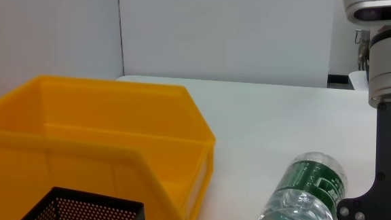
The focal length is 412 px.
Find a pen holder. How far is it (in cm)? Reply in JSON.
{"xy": [80, 218], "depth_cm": 29.9}
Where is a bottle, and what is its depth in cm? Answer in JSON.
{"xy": [303, 198], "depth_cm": 36.4}
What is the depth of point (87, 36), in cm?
70.6
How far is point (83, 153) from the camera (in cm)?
34.7
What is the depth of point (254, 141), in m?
0.57
